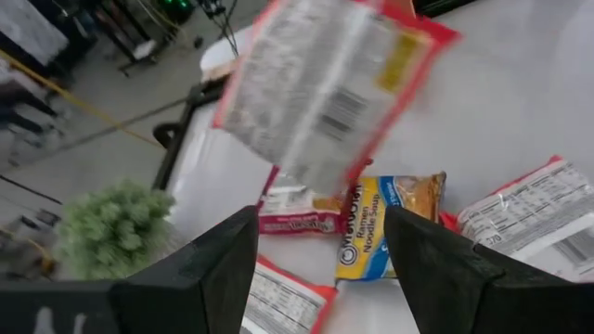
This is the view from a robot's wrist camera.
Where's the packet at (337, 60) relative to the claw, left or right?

right

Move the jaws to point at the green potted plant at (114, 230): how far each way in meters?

0.229 meters to the left, then 0.132 meters down

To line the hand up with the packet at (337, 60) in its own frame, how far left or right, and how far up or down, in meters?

0.010 meters to the right, then 0.055 meters up

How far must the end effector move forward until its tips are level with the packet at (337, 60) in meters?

0.081 meters

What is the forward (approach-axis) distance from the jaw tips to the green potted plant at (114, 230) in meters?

0.209 meters

